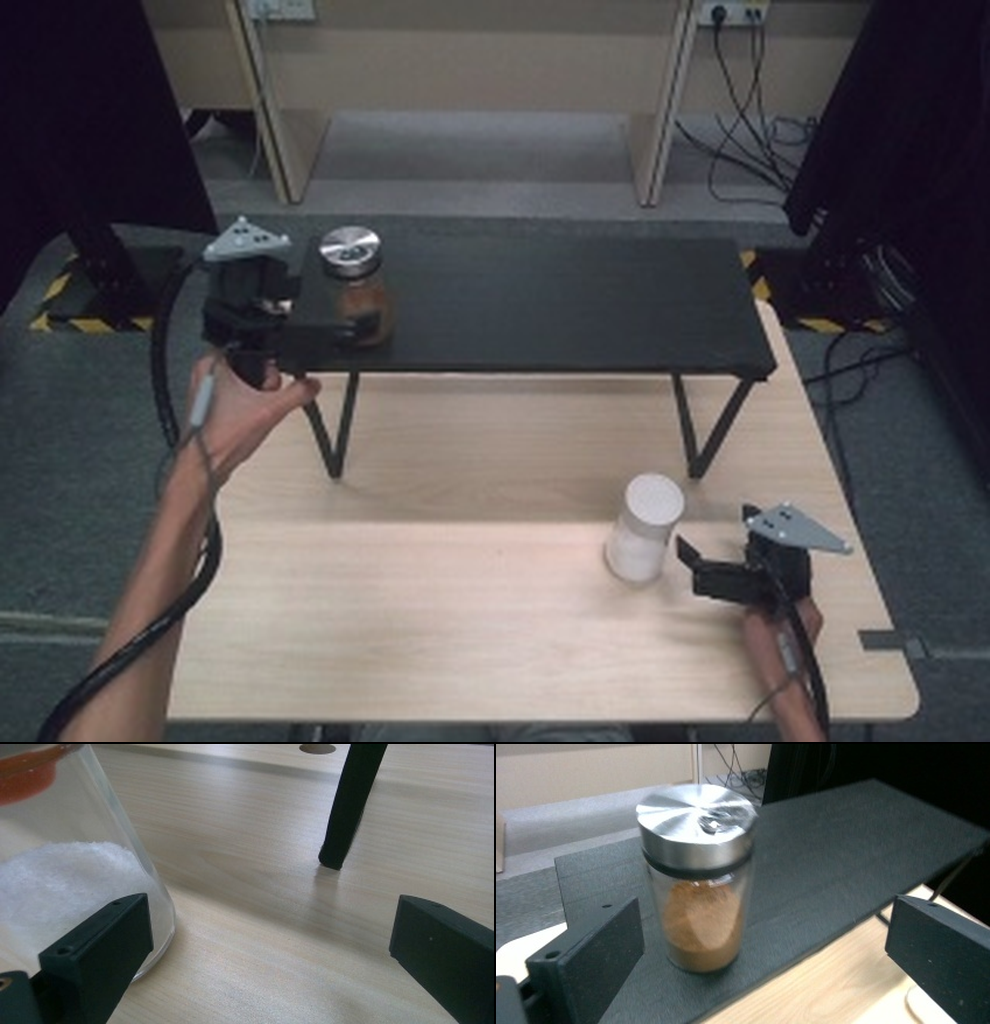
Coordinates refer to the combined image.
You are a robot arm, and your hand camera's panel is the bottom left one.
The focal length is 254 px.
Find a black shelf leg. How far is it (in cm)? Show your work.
Pixel: (348, 801)
Opposite edges: (334, 797), (364, 808)
Apparent size = sqrt((364 - 334)^2 + (808 - 797)^2) = 32 px
Physical size ≈ 1.6 cm
Distance = focal length * physical size / apparent size = 254 * 1.6 / 32 = 12.7 cm
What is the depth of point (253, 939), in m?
0.137
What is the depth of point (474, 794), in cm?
22.5
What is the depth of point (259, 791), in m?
0.250
